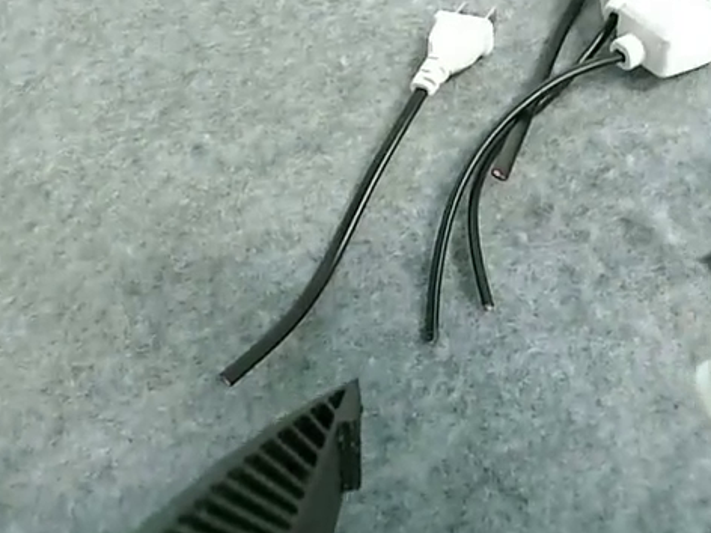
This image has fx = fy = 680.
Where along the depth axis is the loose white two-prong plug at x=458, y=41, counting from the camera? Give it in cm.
25.1 centimeters, roughly.
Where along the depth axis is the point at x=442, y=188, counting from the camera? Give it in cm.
23.3 centimeters, roughly.
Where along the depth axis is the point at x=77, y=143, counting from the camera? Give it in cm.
29.3 centimeters, roughly.
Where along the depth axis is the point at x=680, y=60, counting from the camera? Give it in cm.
22.0 centimeters, roughly.
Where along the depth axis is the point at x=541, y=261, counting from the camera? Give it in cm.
20.9 centimeters, roughly.
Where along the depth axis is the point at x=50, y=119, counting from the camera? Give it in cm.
30.6 centimeters, roughly.
